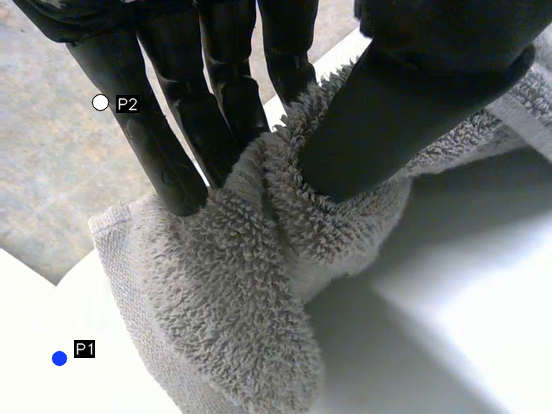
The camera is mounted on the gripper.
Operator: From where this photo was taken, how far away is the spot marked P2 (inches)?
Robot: Roughly 26.3 inches
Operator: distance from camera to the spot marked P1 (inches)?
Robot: Roughly 18.6 inches
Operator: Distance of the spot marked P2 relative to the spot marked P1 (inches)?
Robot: Roughly 18.4 inches
